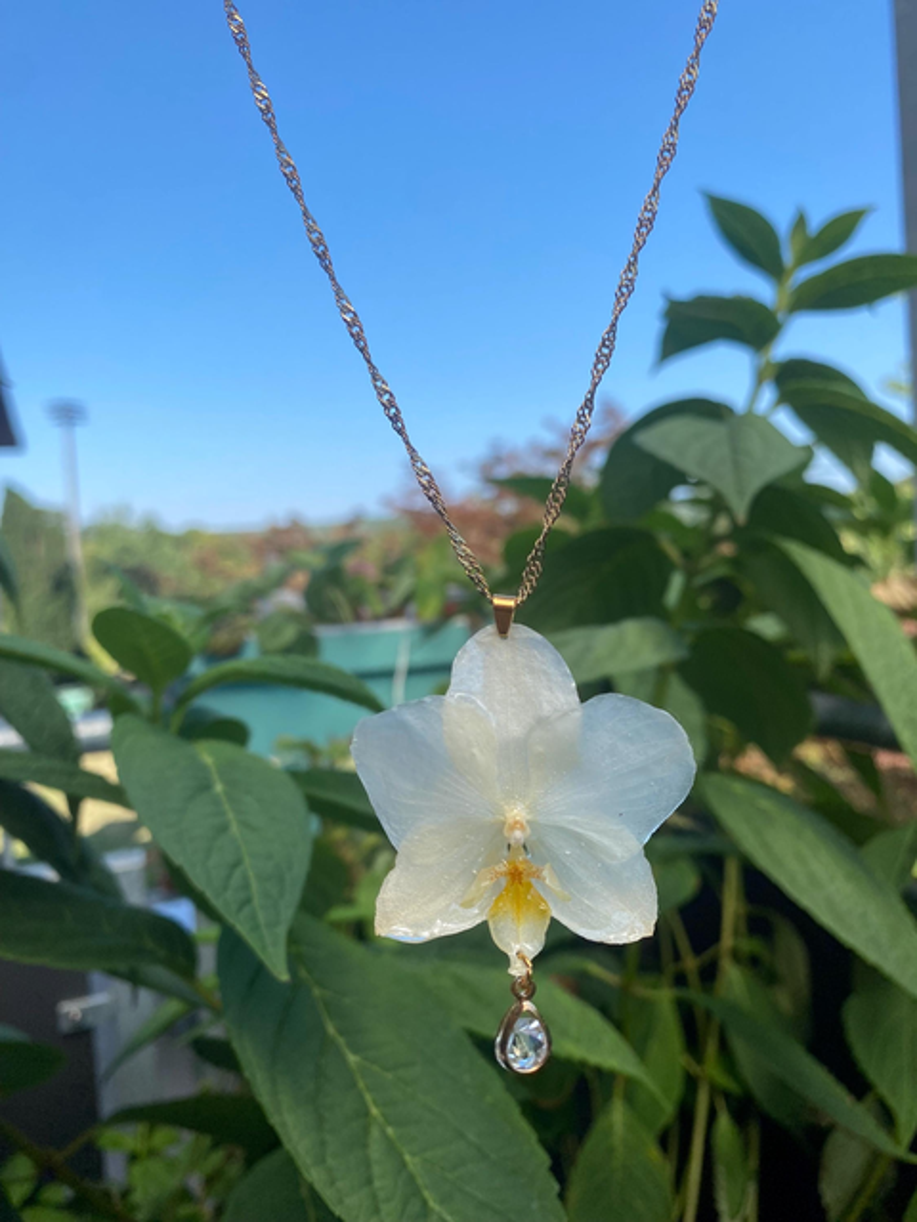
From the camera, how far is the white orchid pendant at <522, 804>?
16.4 cm
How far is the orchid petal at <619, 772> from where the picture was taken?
16.1 cm
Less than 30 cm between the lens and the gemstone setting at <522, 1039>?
Yes
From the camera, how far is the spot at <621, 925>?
16.2 cm
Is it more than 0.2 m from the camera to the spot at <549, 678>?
No
